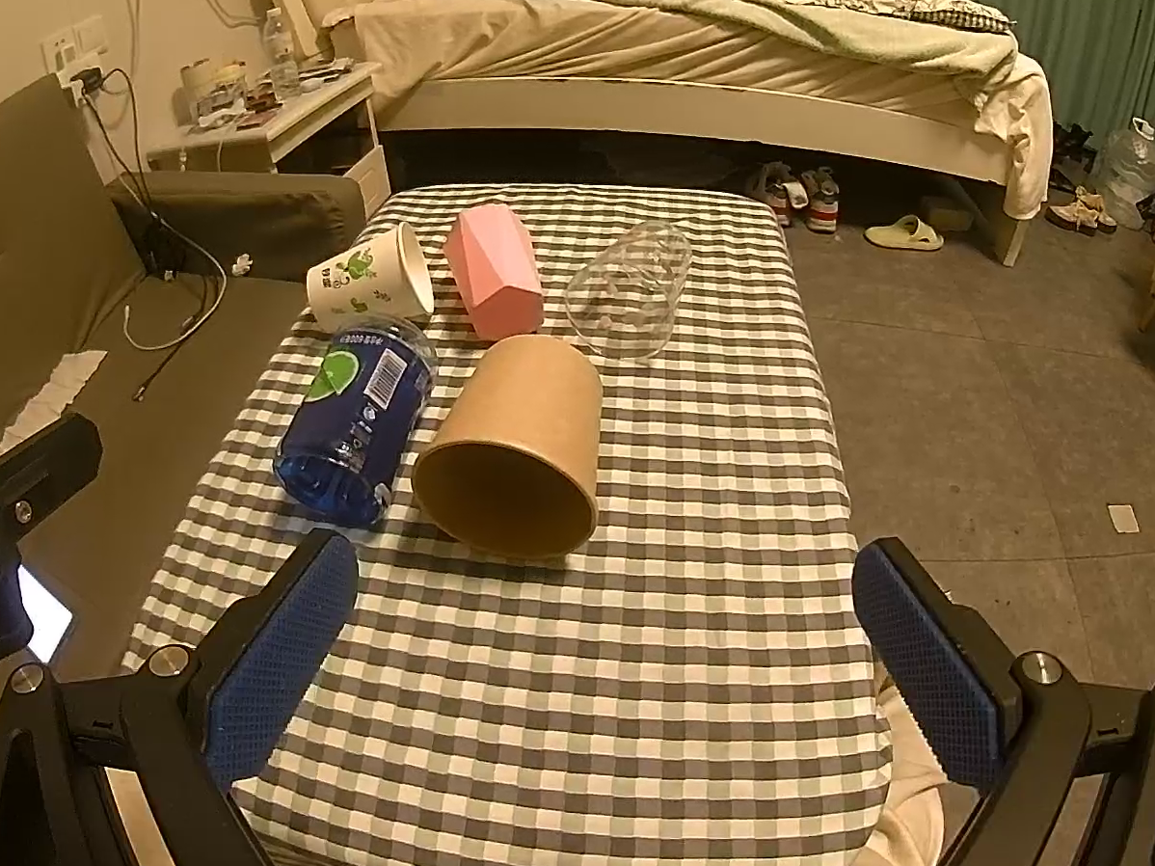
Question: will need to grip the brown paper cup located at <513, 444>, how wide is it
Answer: Approx. 8 centimetres.

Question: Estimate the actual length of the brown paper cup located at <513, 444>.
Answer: Approx. 11 centimetres.

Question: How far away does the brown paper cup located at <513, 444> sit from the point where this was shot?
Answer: Approx. 24 centimetres.

